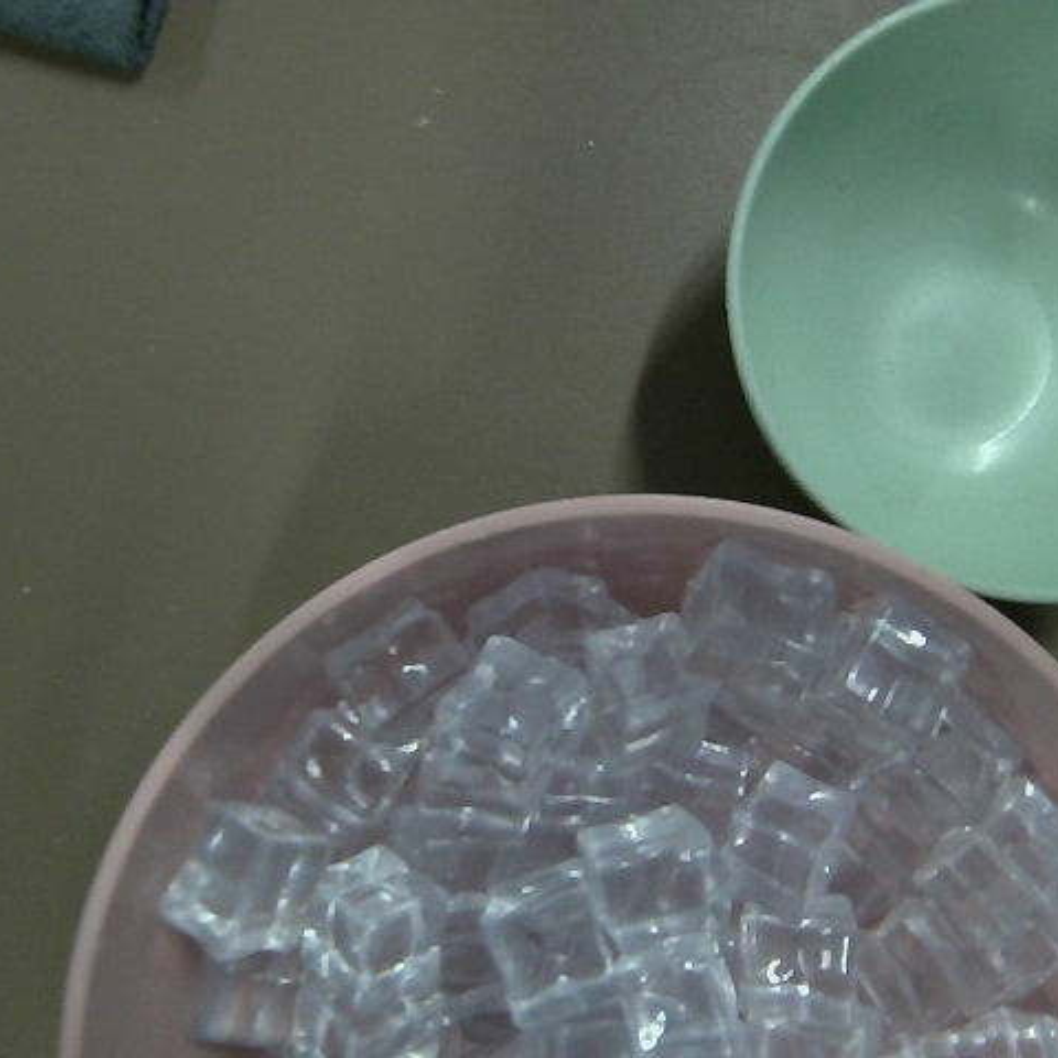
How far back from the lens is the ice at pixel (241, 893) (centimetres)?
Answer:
about 20 centimetres
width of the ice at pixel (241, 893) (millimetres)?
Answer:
about 26 millimetres
